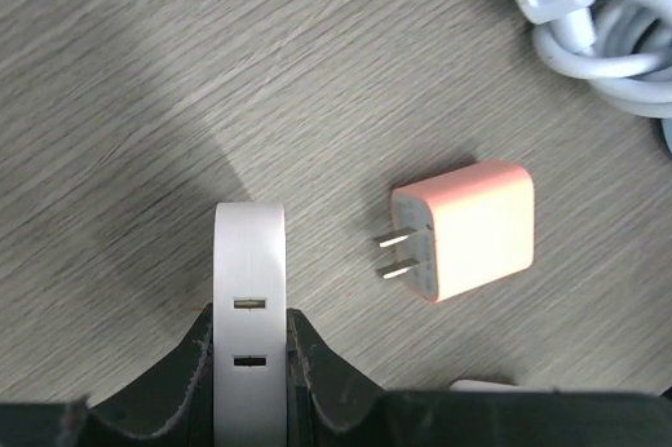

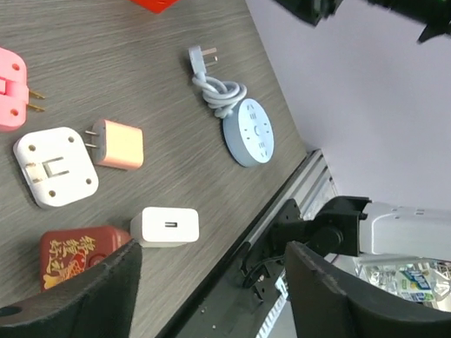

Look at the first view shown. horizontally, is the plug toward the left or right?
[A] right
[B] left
[A] right
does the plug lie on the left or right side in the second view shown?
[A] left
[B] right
[A] left
